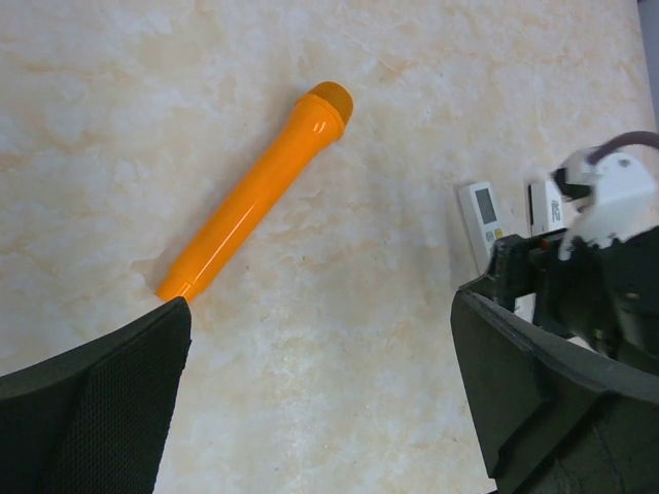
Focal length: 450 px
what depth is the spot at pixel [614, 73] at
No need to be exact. 690 mm
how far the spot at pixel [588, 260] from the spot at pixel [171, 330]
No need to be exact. 305 mm
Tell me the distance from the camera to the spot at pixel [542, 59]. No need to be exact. 604 mm
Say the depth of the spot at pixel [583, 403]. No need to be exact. 79 mm
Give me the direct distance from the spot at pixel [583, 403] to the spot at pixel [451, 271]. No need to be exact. 407 mm
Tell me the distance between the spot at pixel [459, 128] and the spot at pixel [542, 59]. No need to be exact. 208 mm
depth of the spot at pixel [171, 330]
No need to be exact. 124 mm
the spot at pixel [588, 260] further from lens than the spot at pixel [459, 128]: no
